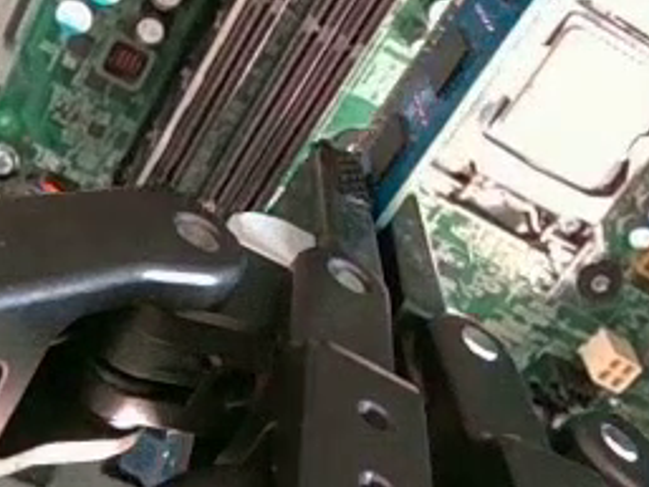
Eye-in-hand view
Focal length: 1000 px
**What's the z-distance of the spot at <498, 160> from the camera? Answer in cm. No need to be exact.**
24 cm

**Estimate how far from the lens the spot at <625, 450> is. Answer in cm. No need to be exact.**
12 cm

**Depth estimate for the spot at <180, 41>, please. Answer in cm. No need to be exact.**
22 cm

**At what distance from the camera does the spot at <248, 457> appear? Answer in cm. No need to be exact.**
10 cm

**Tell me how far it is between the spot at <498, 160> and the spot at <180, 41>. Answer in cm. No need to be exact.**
8 cm

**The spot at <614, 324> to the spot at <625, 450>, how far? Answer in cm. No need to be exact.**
15 cm

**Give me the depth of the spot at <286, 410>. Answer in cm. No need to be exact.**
10 cm

